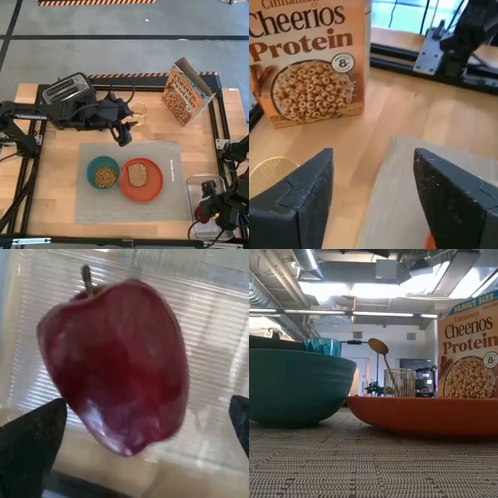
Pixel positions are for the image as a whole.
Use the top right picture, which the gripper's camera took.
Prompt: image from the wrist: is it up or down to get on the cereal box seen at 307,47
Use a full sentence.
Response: In the wrist camera image, pointing straight at the cereal box seen at 307,47 requires the gripper to move up.

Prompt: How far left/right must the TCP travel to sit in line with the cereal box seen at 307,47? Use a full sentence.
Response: The lateral shift required before the jaws line up with the cereal box seen at 307,47 is 8.2 cm left.

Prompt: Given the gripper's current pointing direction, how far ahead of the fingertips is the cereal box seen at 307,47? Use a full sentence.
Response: In the gripper's forward direction, the gap from the tips to the cereal box seen at 307,47 measures 32.0 cm.

